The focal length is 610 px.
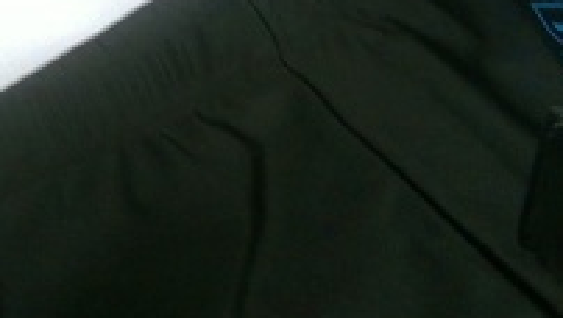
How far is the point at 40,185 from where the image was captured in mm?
159

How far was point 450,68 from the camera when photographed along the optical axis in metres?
0.235

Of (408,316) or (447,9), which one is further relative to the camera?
(447,9)

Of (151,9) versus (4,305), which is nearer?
(4,305)

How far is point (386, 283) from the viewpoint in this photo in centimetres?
18.3

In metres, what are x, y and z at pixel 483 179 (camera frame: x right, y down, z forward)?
(0.064, 0.006, 0.212)

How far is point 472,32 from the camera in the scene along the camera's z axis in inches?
9.93

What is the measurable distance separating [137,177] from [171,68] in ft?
0.129

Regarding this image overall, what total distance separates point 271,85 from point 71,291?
0.091 metres

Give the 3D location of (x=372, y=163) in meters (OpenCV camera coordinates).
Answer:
(0.027, 0.001, 0.200)

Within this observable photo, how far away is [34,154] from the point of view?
0.161 m

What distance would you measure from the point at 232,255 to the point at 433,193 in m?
0.070

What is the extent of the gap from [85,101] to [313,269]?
8.1 centimetres

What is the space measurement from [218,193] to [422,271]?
0.064m

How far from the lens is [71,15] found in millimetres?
196

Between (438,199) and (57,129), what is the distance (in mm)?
118

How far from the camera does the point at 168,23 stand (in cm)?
19.7

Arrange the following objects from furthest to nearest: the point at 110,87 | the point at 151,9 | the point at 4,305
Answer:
the point at 151,9, the point at 110,87, the point at 4,305

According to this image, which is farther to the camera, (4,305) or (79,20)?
(79,20)

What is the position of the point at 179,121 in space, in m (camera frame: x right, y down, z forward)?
(-0.031, -0.011, 0.181)

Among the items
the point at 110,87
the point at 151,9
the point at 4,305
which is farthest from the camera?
the point at 151,9

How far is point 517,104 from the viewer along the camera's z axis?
23.8 cm

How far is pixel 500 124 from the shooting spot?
0.752ft
